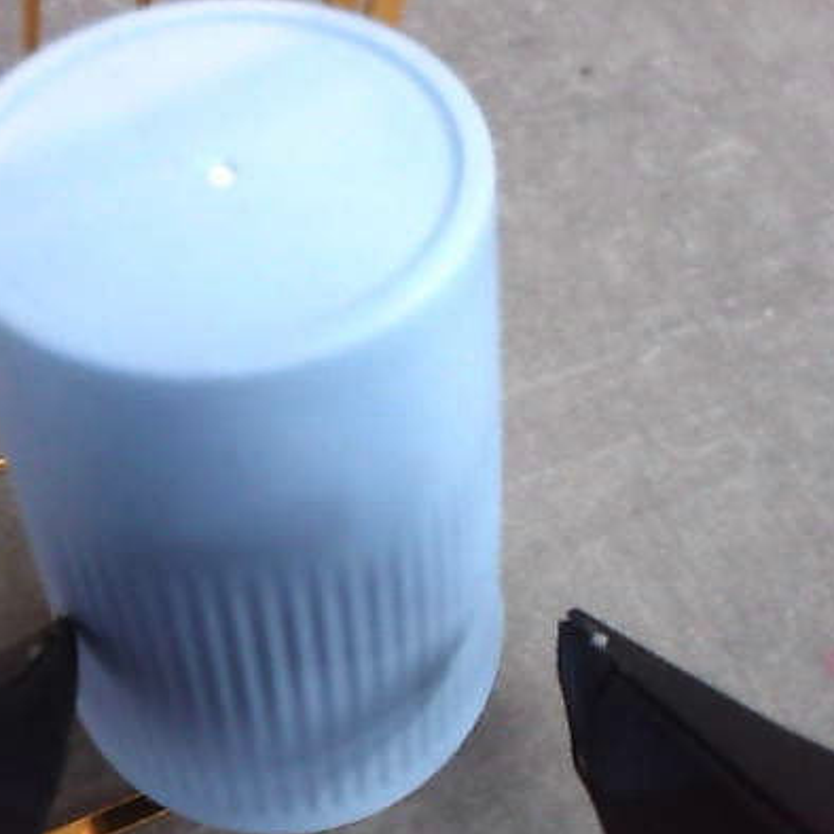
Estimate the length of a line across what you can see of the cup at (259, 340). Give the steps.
Physical span ≈ 11.3 cm
Edges: (161, 5), (395, 803)
Span in pixels = √((395 − 161)² + (803 − 5)²) = 832 px
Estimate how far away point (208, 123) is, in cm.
10.2
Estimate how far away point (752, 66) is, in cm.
43.4
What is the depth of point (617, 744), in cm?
11.3
